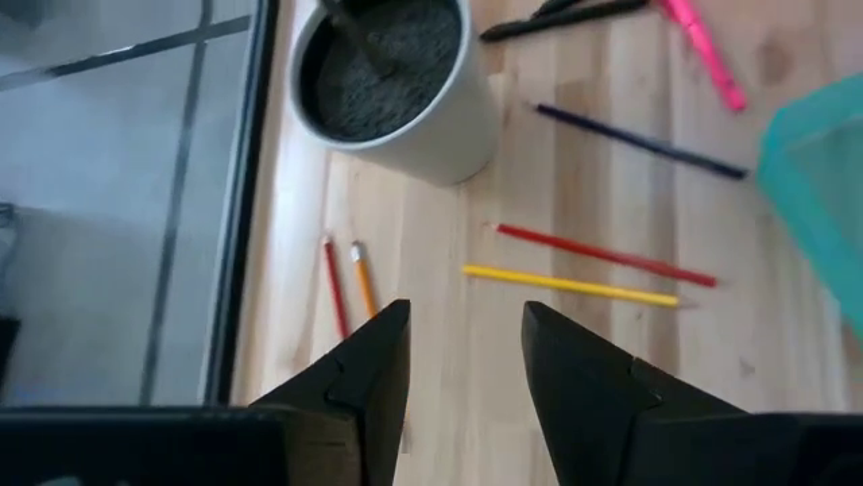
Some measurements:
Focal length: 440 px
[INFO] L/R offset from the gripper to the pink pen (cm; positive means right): +20
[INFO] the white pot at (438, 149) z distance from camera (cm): 30
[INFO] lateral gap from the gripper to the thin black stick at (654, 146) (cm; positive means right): +16
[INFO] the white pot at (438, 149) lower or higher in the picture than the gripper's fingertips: higher
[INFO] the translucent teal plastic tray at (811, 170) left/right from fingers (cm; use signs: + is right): +24
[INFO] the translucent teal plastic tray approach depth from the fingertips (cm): 19
